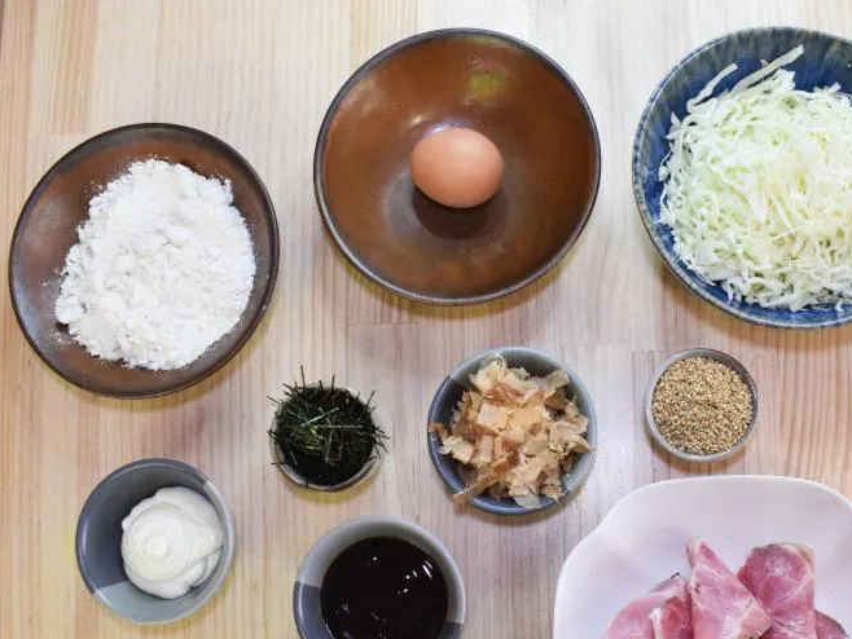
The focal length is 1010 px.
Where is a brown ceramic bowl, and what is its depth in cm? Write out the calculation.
Location: (483, 106)
Opposite edges: (323, 215), (592, 117)
Size in the image = √((592 − 323)² + (215 − 117)²) = 286 px
Physical size ≈ 17.7 cm
Depth = focal length × physical size ÷ size in the image = 1010 × 17.7 ÷ 286 = 62.5 cm
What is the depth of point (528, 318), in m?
0.624
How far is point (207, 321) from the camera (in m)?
0.602
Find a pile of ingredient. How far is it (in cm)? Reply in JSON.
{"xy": [787, 189], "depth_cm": 59.7}
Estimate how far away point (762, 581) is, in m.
0.587
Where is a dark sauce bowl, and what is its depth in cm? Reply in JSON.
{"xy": [326, 638], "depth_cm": 57.9}
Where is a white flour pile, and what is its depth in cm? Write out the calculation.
Location: (158, 268)
Opposite edges: (104, 358), (207, 177)
Size in the image = √((207 − 104)² + (358 − 177)²) = 208 px
Physical size ≈ 12.5 cm
Depth = focal length × physical size ÷ size in the image = 1010 × 12.5 ÷ 208 = 60.7 cm
